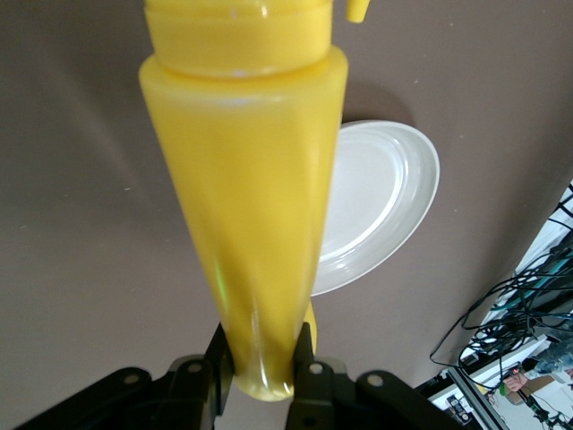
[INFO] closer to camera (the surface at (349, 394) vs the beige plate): surface at (349, 394)
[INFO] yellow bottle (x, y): (247, 178)
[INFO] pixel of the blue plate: No blue plate in this image.
